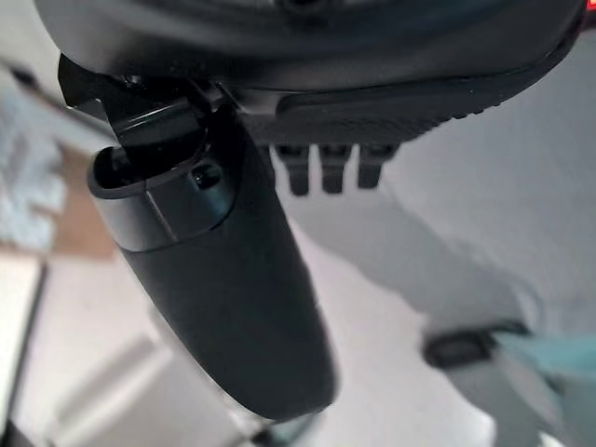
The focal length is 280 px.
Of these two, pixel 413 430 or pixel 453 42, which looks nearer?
pixel 453 42

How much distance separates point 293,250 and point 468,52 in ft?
0.17

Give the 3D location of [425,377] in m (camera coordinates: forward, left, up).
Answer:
(0.527, -0.240, -0.271)

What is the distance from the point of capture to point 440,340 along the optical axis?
1.737ft

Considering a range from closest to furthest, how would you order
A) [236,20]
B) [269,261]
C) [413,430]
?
[236,20], [269,261], [413,430]

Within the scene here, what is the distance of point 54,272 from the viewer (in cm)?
93.4

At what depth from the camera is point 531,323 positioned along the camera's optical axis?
49.0 cm

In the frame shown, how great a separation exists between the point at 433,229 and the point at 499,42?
1.832ft

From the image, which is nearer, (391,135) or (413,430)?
(391,135)

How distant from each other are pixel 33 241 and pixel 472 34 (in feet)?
2.81

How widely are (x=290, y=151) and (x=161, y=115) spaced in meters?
0.12

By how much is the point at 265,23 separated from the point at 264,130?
0.109 ft

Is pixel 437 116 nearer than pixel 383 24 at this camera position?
No

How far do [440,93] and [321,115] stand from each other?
2.6 centimetres

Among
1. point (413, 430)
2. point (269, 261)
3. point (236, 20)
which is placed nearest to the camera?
point (236, 20)

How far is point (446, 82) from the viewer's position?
59 millimetres

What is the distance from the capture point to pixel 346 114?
0.07 meters

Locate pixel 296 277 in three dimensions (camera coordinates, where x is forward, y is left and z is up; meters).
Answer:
(0.069, 0.000, -0.011)

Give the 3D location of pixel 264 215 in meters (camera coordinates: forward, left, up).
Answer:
(0.061, 0.007, 0.004)

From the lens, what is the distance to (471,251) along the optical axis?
21.07 inches

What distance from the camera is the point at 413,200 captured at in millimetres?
578

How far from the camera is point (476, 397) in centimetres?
49.2

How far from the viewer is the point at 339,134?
82 mm
